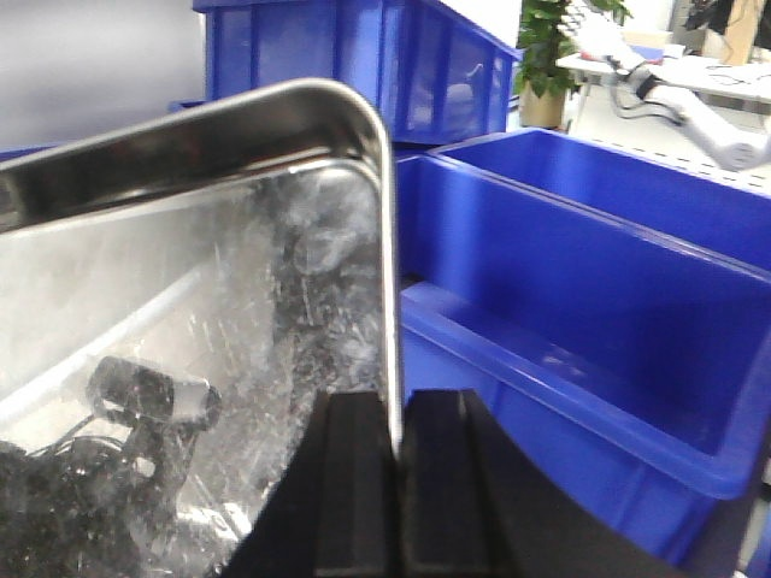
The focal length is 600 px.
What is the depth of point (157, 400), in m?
0.19
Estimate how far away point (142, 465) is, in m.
0.18
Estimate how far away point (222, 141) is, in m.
0.19
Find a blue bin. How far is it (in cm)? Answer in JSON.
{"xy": [435, 72], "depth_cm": 76.9}
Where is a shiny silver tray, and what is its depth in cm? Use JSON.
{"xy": [196, 258], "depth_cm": 19.9}
